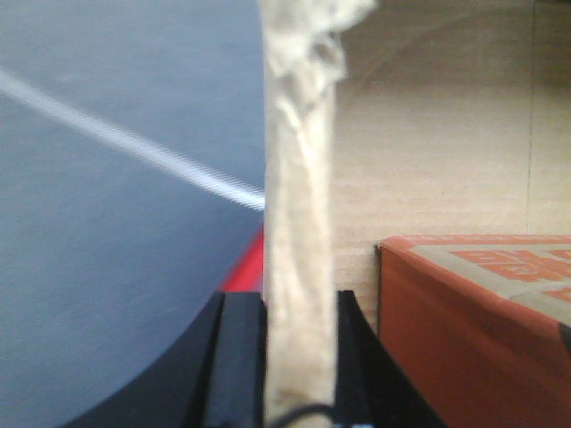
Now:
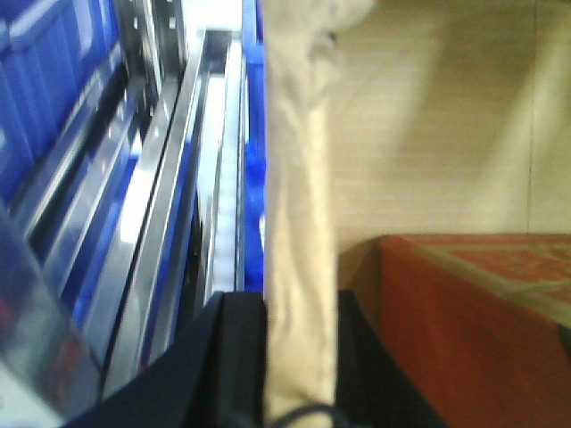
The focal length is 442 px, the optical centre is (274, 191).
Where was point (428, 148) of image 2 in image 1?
[428, 148]
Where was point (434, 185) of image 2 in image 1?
[433, 185]
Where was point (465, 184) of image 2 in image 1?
[464, 183]
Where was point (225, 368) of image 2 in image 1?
on the gripper
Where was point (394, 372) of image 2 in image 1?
on the gripper
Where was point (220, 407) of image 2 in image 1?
on the gripper
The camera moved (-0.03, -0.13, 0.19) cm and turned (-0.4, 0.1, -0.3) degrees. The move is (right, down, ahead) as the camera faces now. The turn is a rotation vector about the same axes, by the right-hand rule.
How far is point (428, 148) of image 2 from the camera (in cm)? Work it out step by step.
Match in image 1: (428, 148)
Lens distortion: small
Without the rotation = (428, 148) rotated by (0.4, -0.1, 0.3) degrees = (427, 146)
Disparity in y = 146 − 148 = -2 px, too small to triangulate
Depth by eye ≈ 25.7 cm
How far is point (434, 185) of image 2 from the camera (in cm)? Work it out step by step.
Match in image 1: (433, 185)
Lens distortion: small
Without the rotation = (433, 185) rotated by (0.4, -0.1, 0.3) degrees = (432, 183)
Disparity in x = 432 − 434 = -2 px, too small to triangulate
Depth by eye ≈ 26.0 cm
